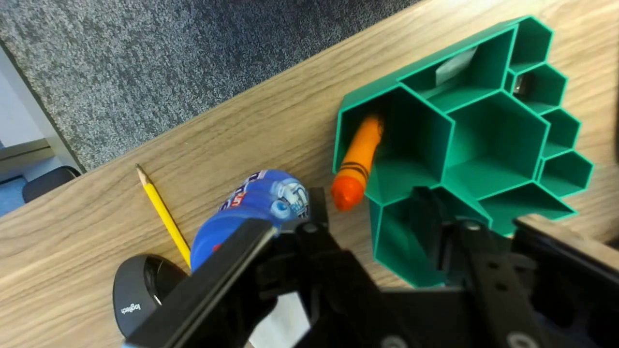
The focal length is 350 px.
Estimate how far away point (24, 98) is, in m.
1.115
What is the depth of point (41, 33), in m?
1.056
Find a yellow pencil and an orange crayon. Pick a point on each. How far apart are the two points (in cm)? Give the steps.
Yellow pencil: at (164, 213), depth ~ 29.4 cm
Orange crayon: at (359, 159), depth ~ 17.2 cm
Gap across the image ~ 14.9 cm
Depth gap = 29.4 - 17.2 = 12.2 cm
Straight-line distance = sqrt(gap across the image**2 + depth gap**2) = sqrt(14.9**2 + 12.2**2) = 19.3 cm
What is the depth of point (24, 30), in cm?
106.0
